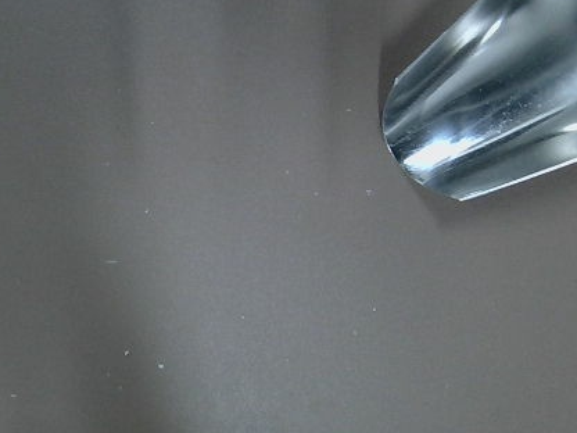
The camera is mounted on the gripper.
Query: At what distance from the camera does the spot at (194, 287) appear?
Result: 337 mm
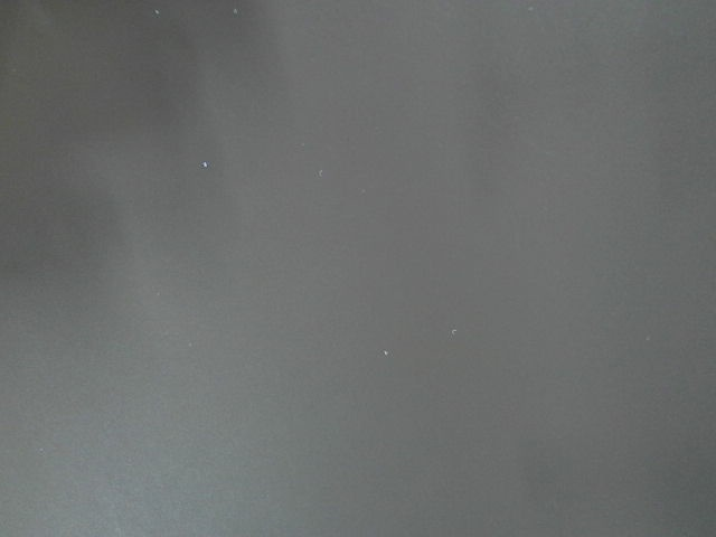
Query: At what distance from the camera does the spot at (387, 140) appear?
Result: 269 mm
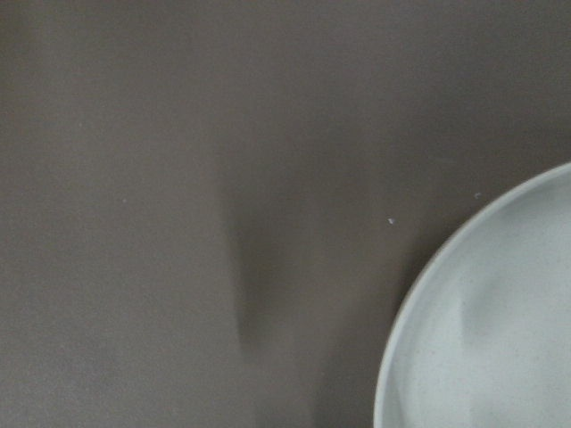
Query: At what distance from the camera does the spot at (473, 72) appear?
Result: 164 mm
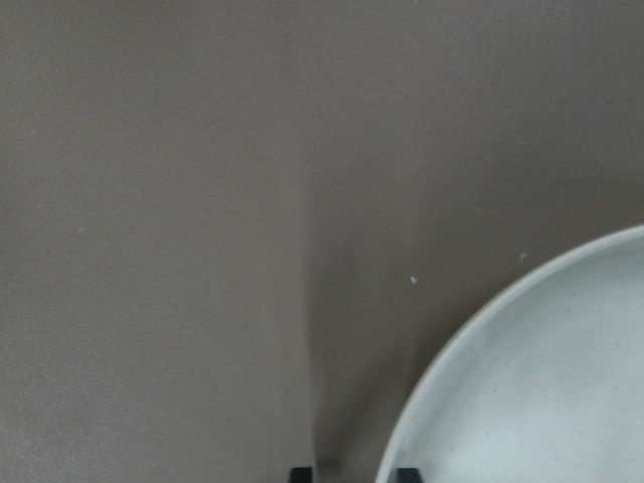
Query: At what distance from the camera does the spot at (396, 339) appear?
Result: 162 mm
